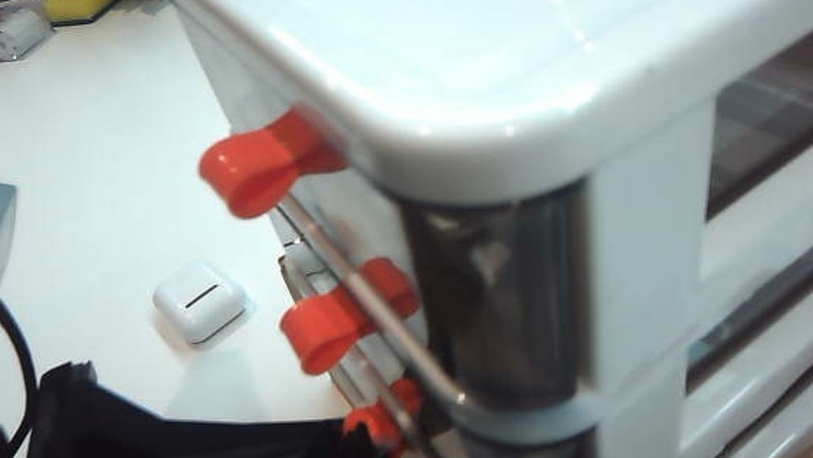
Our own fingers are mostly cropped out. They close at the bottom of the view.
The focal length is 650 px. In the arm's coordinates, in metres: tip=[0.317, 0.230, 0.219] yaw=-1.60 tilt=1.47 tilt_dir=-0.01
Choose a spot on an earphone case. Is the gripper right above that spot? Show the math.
Earphone case: pixel (200, 300)
Spot straight below the gripper: below the image
Offset right in the image ≈ -0.148 m
Offset up in the image ≈ 0.216 m
Image right, in the arm's axes = (cos(yaw), sin(yaw)) = (cos(-1.60), sin(-1.60)) = (-0.029, -1.000)
Image up, in the arm's axes = (-sin(yaw), cos(yaw)) = (1.000, -0.029)
Move = offset right * image right + offset up * image up = -0.148 * (-0.029, -1.000) + 0.216 * (1.000, -0.029) = (0.220, 0.142) m
Goal = tip + move = (0.317, 0.230) + (0.220, 0.142) = (0.537, 0.372) m
Length of the move = sqrt(0.220^2 + 0.142^2) = 0.262 m
Lined up (within 0.02 m)? 0.262 >= 0.02, so no
